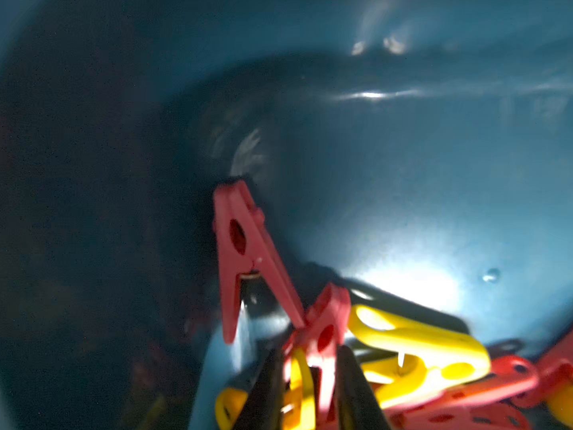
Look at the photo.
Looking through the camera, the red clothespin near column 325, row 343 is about 3.9 in away.
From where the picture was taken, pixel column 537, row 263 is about 3.8 in away.
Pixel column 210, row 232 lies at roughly 3.7 in from the camera.
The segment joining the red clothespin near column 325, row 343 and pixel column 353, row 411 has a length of 1.3 in.
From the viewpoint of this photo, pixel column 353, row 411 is 2.6 in away.
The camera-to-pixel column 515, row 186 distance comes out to 3.5 in.
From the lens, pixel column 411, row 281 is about 4.0 in away.
